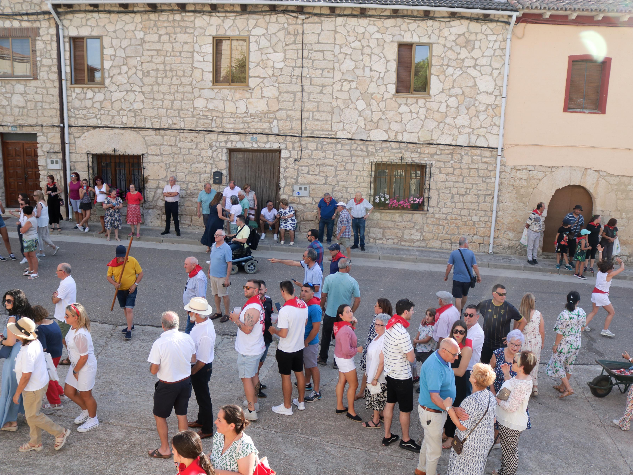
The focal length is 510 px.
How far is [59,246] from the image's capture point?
13.0 meters

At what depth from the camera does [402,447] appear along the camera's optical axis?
5.54 meters

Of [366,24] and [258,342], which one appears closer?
[258,342]

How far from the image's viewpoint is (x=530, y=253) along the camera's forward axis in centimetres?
1430

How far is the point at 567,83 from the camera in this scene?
1431 centimetres

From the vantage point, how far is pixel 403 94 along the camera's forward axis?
14506mm

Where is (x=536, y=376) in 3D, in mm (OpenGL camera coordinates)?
(2912, -1839, -6795)

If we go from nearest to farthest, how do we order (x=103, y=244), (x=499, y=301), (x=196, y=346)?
1. (x=196, y=346)
2. (x=499, y=301)
3. (x=103, y=244)

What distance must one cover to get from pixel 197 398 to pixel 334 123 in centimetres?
1054

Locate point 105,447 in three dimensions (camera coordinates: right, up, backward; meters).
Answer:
(-2.19, -2.18, -5.29)

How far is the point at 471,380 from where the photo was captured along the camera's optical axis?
15.5 feet

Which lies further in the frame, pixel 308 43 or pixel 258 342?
pixel 308 43

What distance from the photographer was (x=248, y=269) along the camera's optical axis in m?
11.5

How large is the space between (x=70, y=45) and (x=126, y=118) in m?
2.70

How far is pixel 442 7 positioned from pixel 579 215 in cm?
669

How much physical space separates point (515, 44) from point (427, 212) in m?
5.20

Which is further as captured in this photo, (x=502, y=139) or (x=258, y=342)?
(x=502, y=139)

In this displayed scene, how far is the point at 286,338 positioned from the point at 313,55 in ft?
34.5

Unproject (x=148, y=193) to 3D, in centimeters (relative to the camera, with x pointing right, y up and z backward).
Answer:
(-507, 132, -1534)

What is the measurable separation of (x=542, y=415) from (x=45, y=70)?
1557 cm

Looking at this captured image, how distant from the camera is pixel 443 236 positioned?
592 inches

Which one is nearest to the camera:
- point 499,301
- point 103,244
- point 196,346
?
point 196,346

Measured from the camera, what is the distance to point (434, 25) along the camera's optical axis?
14.2 m
